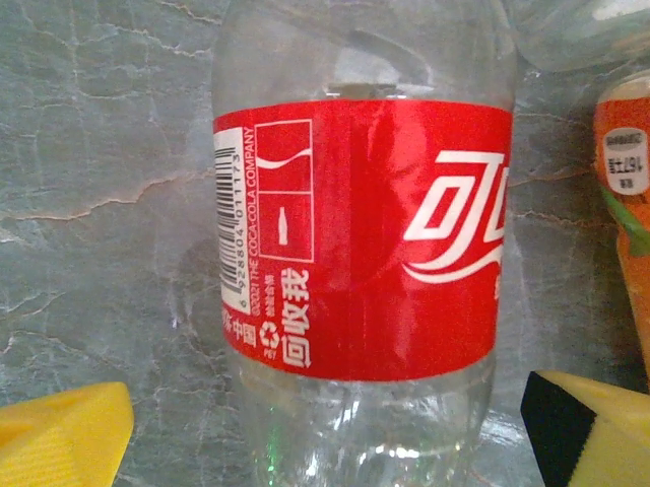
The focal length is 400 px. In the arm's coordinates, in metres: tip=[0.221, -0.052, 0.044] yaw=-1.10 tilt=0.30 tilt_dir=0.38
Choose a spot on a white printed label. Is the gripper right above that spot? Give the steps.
White printed label: at (626, 144)
Where the gripper would land: (325, 392)
Error right in the image ≈ 0.068 m
Error up in the image ≈ 0.055 m
Image right, in the arm's axes = (cos(yaw), sin(yaw)) = (cos(-1.10), sin(-1.10)) = (0.454, -0.891)
Image up, in the arm's axes = (-sin(yaw), cos(yaw)) = (0.891, 0.454)
Move = error right * image right + error up * image up = 0.068 * (0.454, -0.891) + 0.055 * (0.891, 0.454) = (0.080, -0.036) m
New position = tip + move = (0.221, -0.052) + (0.080, -0.036) = (0.301, -0.088) m
Length of the move = sqrt(0.080^2 + (-0.036)^2) = 0.088 m
Lined up (within 0.02 m)? 0.088 >= 0.02, so no
